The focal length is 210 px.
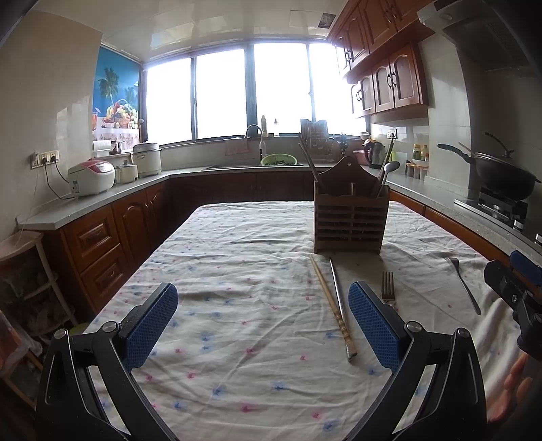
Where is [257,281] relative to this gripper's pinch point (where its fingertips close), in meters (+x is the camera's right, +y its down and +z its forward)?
(-0.004, 0.056, 0.186)

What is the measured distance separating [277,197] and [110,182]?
1186 mm

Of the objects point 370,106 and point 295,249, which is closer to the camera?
point 295,249

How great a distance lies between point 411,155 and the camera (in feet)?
3.992

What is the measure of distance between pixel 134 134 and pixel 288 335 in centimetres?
254.7

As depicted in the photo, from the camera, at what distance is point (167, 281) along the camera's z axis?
1.043 ft

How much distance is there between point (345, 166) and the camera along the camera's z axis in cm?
39.0

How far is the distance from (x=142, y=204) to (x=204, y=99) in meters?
1.507

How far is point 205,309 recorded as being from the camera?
258 millimetres

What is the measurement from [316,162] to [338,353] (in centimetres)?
169.3

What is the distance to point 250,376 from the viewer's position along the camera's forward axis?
0.163m

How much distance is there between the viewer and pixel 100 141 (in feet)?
4.172

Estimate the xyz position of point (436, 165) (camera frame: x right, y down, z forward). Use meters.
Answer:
(0.945, -0.309, 0.795)

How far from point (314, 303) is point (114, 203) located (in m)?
1.109

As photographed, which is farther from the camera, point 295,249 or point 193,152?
point 193,152

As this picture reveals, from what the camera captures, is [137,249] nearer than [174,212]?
Yes

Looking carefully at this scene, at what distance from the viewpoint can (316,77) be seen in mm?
1860

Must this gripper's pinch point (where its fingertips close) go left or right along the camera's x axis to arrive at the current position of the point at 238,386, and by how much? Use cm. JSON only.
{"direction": "left", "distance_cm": 2.0}

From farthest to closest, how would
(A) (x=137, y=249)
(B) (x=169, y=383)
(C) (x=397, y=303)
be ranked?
(A) (x=137, y=249)
(C) (x=397, y=303)
(B) (x=169, y=383)

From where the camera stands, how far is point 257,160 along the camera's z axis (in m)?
1.986

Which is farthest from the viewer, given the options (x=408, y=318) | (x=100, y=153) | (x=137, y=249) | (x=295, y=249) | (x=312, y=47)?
(x=312, y=47)

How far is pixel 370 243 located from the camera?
37.0 centimetres

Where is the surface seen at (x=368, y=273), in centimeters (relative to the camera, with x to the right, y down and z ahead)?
(18.2, 8.6, 31.3)

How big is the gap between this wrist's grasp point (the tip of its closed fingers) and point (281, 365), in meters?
0.120

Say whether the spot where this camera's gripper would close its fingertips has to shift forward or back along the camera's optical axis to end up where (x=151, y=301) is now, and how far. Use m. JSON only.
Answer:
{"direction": "back", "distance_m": 0.049}

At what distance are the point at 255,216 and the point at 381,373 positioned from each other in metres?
0.513

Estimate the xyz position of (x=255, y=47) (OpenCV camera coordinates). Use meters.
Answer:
(-0.055, -1.982, 1.753)
